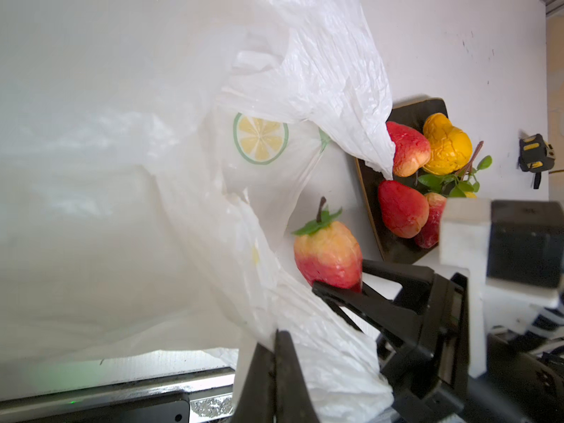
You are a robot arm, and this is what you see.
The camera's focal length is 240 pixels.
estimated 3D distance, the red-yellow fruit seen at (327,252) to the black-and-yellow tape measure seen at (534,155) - 56.6 cm.
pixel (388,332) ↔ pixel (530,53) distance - 75.0 cm.
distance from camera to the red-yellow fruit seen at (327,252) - 20.2 cm.
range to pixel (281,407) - 6.2 cm.
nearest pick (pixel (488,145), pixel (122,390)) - Pixel (122,390).
